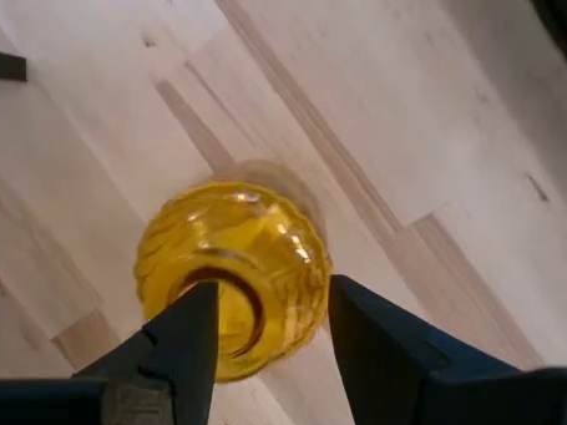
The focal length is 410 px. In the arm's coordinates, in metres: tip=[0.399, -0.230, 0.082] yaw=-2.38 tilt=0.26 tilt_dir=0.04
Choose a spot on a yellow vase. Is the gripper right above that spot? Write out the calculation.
Yellow vase: pixel (234, 234)
Where the gripper would land: (275, 293)
Gap right in the image: about -0.011 m
Gap up in the image: about 0.016 m
Image right, in the arm's axes = (cos(yaw), sin(yaw)) = (cos(-2.38), sin(-2.38)) = (-0.724, -0.690)
Image up, in the arm's axes = (-sin(yaw), cos(yaw)) = (0.690, -0.724)
Move = gap right * image right + gap up * image up = -0.011 * (-0.724, -0.690) + 0.016 * (0.690, -0.724) = (0.019, -0.004) m
Target = tip + move = (0.399, -0.230) + (0.019, -0.004) = (0.418, -0.234) m
Distance to move = sqrt(0.019^2 + (-0.004)^2) = 0.019 m
Lined up (within 0.02 m)? 0.019 < 0.02, so yes
